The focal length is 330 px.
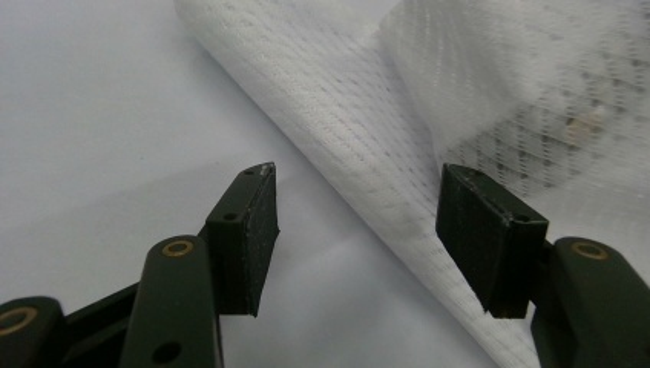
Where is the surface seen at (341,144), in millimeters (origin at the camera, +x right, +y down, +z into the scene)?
(6, -12, 105)

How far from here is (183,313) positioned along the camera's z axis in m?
0.053

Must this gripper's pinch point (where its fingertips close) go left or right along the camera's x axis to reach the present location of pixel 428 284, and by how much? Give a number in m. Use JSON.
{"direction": "right", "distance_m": 0.022}

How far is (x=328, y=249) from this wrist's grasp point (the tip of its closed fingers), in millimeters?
19

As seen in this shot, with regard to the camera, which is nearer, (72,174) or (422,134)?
(72,174)

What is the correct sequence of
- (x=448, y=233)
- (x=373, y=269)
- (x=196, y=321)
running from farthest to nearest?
(x=373, y=269)
(x=448, y=233)
(x=196, y=321)

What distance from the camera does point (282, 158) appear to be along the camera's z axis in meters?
0.120

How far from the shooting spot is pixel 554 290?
2.52 inches

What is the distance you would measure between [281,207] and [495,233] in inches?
2.67

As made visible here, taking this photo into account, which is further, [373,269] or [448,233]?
[373,269]

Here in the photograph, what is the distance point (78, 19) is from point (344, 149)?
101mm

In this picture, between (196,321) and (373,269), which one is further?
(373,269)

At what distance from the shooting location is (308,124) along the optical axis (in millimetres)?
116

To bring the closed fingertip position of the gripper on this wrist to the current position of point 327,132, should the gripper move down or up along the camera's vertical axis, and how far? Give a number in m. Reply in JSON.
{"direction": "up", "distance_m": 0.023}

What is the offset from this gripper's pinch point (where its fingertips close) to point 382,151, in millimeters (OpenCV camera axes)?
(10, -18, 3)

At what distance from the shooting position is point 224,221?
70 millimetres

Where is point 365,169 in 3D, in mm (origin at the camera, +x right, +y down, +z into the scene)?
(13, -4, 105)

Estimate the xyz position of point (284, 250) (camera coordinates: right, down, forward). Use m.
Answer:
(-0.013, 0.022, 0.111)

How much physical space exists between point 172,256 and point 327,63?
0.088 m

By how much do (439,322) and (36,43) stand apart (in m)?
0.163

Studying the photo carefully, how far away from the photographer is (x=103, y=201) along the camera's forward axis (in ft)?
0.323

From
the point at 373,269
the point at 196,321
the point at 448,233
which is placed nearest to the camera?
the point at 196,321

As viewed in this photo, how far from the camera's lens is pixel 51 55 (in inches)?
4.16

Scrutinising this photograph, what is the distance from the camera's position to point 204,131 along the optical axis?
0.115 meters

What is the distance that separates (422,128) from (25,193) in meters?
0.135

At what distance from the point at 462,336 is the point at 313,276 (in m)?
0.056

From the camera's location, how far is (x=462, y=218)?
8.6 centimetres
